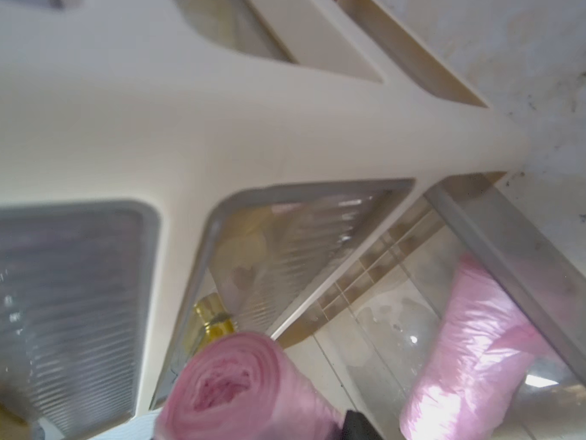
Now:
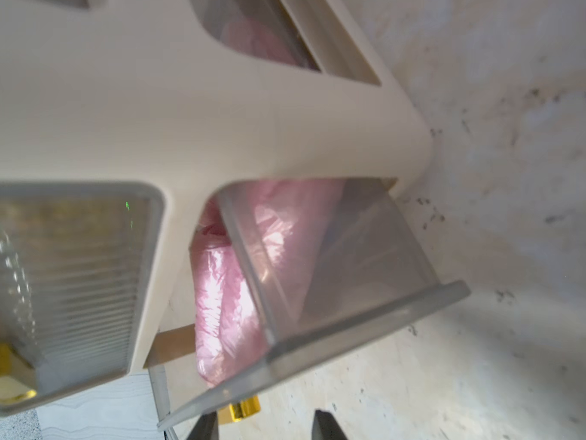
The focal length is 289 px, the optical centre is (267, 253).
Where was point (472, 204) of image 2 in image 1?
[547, 159]
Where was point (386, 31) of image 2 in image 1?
[453, 54]
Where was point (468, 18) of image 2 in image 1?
[522, 36]
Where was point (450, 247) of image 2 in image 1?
[532, 194]
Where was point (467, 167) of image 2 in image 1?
[538, 133]
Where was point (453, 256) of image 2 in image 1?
[536, 200]
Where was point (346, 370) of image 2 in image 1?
hidden
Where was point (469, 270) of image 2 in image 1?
[553, 207]
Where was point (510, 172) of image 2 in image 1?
[574, 129]
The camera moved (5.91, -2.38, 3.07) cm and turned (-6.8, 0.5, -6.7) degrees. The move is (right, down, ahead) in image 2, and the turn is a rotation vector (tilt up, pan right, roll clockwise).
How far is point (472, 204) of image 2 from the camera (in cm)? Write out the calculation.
In image 1: (547, 159)
Lens distortion: small
Without the rotation = (547, 159) rotated by (6.8, -0.5, 6.7) degrees = (565, 156)
Shift in x = 565 - 472 = 93 px
Pixels from centre = 565 - 267 = 298 px
Depth = (focal length * move right - pixels from centre * move ahead) / shift = (289 * 5.91 - 298 * 3.07) / 93 = (1707.99 - 914.86) / 93 = 793.13 / 93 = 8.5 cm
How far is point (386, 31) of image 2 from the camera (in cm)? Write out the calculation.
In image 1: (453, 54)
Lens distortion: small, but non-square pixels can throw off triangulation
Depth by eye: about 10.0 cm
